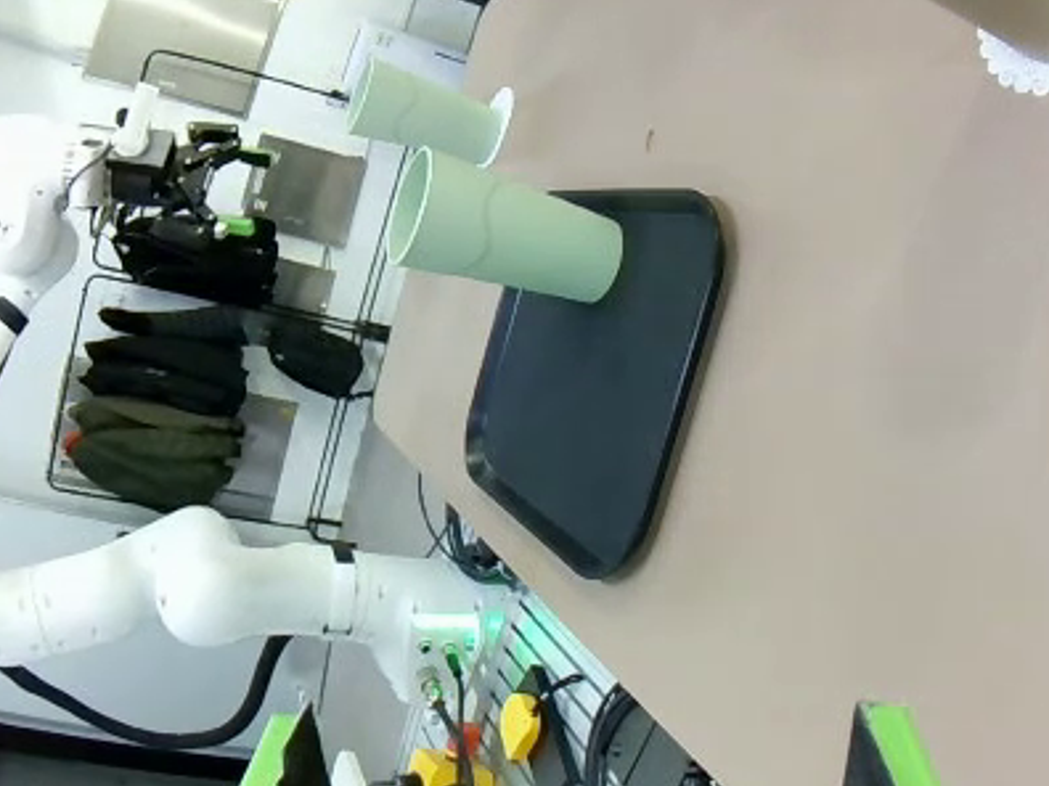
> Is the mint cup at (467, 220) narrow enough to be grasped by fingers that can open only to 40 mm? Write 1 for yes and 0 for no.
0
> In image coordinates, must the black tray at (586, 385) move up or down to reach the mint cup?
up
